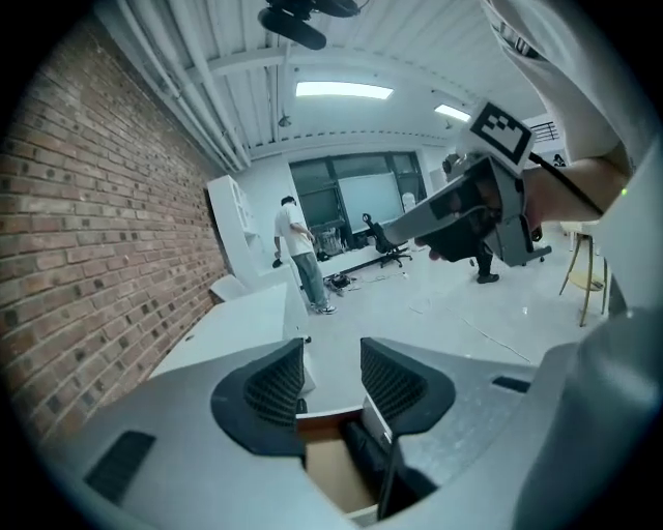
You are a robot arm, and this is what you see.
Is the spot at (334, 120) further away from the camera than the person at (301, 259)? Reply YES or NO.
=> YES
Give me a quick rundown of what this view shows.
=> It's a fisheye view of a bright room with a brick wall on the left, white furniture and a glossy pale floor. A person in a white top is near the middle of the room, and an arm at the right is holding a grey device with a black-and-white square marker. The gripper's two dark ridged fingers are at the bottom, above a box-like space with something black in it.
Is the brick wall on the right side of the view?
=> No, it's on the left.
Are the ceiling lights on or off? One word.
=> On
